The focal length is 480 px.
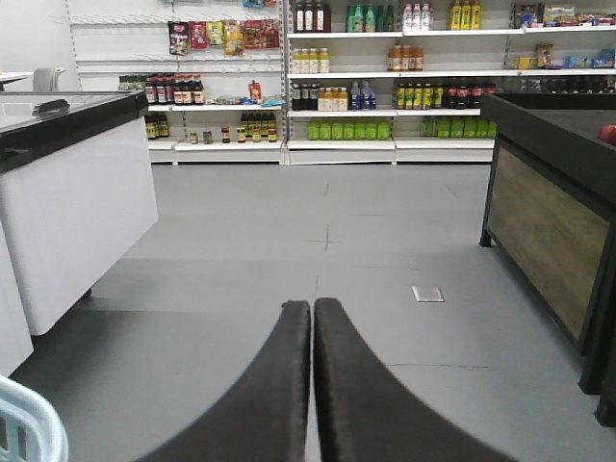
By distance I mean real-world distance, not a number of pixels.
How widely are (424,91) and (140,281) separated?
8.940 ft

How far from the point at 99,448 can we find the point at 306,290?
0.988m

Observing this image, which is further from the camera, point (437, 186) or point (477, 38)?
point (477, 38)

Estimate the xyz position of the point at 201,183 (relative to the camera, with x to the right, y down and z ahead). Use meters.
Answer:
(-0.776, -0.239, 3.525)

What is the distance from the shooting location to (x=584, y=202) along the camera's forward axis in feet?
4.652

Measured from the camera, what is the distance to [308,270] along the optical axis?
7.279ft

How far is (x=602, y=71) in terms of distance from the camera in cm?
366.1

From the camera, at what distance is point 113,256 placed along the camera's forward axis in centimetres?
157.2

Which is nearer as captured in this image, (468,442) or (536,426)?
(468,442)

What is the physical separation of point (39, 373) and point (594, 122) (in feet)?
7.153

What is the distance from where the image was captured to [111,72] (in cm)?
418.9

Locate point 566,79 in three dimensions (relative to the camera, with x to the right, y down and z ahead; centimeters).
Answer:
(206.9, -108.6, 381.9)

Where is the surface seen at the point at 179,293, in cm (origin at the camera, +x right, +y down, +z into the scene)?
(-54.3, 33.2, 204.0)

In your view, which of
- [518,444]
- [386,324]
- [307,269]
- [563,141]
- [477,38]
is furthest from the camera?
[477,38]

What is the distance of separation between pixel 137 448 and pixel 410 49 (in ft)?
11.341

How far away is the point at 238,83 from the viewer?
13.637 feet

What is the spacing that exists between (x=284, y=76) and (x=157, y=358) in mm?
3009

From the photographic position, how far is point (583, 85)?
150.42 inches

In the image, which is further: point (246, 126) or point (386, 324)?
point (246, 126)

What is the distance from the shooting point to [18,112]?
1.354 m

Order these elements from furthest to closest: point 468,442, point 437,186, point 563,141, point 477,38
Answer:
point 477,38 → point 437,186 → point 563,141 → point 468,442

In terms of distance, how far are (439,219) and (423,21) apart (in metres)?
1.769

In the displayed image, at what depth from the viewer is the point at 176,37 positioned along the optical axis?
3.981 metres
